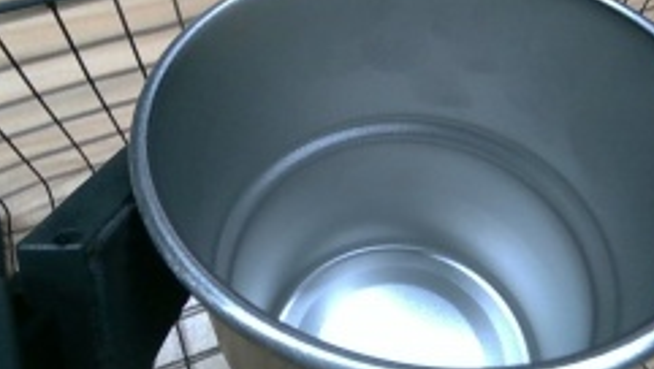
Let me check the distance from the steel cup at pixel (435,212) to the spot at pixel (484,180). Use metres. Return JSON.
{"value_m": 0.016}

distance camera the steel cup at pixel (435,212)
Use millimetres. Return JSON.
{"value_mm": 131}

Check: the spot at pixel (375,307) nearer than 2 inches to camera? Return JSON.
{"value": false}

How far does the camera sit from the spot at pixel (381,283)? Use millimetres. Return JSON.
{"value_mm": 137}

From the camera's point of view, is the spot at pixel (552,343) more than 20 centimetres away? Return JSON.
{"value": false}

